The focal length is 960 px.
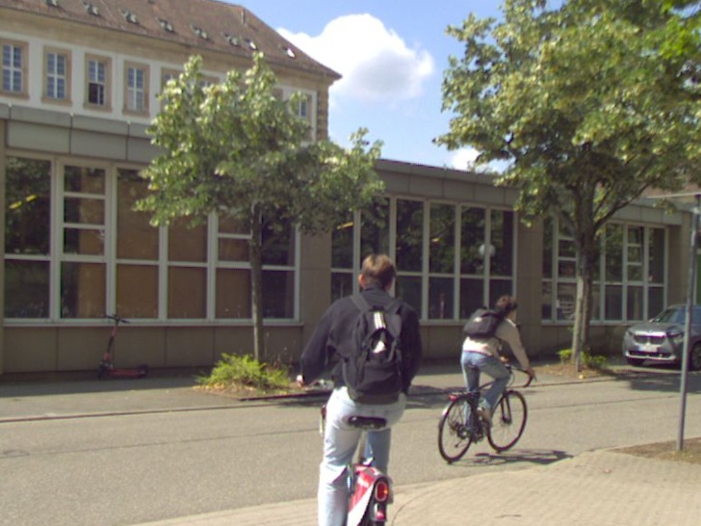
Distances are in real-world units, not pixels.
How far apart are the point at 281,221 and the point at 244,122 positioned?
1.77m

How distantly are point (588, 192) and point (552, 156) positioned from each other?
82.2 inches

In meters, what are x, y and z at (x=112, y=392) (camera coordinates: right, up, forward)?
(-4.66, -2.47, 18.46)

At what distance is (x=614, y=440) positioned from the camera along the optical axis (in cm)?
1358

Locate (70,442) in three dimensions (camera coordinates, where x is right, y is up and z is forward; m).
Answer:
(-3.69, -2.30, 12.38)

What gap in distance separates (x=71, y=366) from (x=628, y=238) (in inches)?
752

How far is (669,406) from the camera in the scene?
1892 centimetres

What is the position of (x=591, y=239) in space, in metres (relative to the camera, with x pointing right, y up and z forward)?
(5.62, 0.51, 22.96)

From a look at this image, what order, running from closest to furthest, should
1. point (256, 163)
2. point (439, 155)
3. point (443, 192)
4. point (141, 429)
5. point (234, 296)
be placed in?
point (141, 429) < point (256, 163) < point (234, 296) < point (439, 155) < point (443, 192)

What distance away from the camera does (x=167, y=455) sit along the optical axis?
36.9ft

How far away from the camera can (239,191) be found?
14.6m

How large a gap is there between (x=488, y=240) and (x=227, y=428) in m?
13.4

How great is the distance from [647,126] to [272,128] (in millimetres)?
9303

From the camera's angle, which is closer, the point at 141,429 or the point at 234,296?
the point at 141,429

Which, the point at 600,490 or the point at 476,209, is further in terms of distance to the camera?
the point at 476,209

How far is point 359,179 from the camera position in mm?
18061

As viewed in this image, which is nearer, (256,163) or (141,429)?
(141,429)

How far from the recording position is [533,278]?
2665 cm

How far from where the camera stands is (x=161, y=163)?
1889 cm

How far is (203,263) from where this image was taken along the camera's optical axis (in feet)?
66.2

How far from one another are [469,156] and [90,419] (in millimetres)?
8915

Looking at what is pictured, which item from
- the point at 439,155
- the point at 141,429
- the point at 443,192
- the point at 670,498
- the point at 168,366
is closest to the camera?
the point at 670,498

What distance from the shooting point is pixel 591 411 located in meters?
17.6
